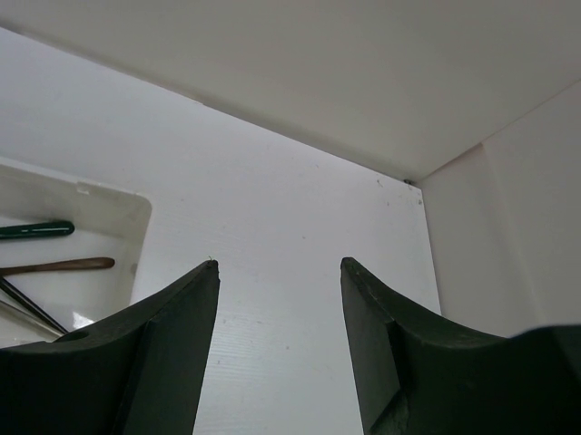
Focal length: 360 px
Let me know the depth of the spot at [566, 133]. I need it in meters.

Approximately 0.483 m

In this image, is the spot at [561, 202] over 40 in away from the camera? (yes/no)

No

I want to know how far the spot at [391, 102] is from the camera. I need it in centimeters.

Approximately 52.4 cm

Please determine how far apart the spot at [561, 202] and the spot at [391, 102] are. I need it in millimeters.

Approximately 265 mm

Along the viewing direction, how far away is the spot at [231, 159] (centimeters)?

Approximately 50.4 cm

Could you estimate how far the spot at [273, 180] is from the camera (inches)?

Approximately 20.7 in

